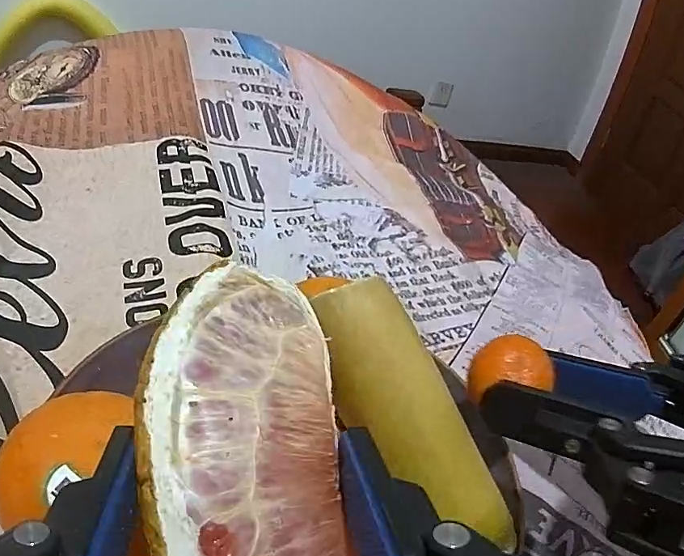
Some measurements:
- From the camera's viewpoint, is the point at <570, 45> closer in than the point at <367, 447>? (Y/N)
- N
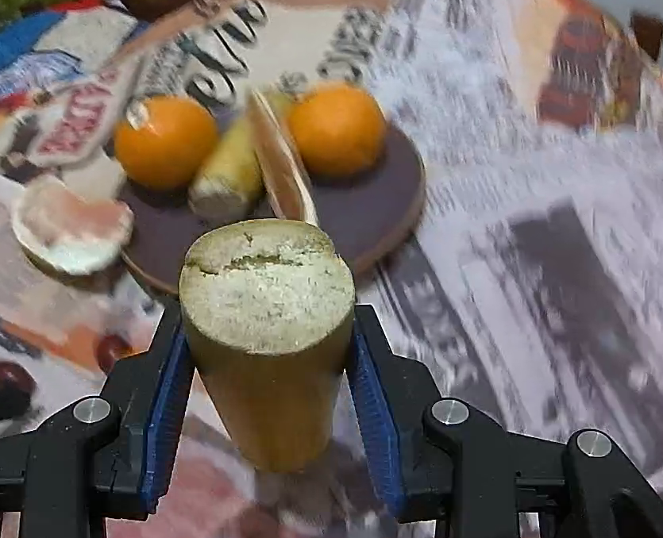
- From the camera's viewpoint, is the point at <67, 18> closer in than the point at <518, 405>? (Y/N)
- N
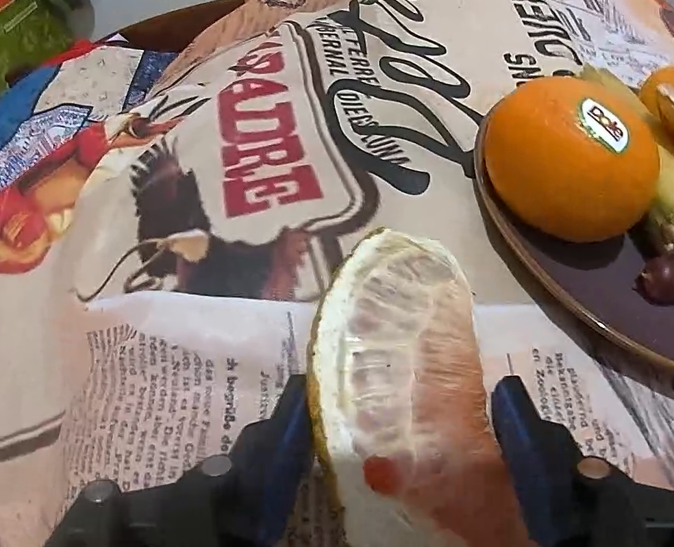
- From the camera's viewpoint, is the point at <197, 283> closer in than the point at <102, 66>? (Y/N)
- Y
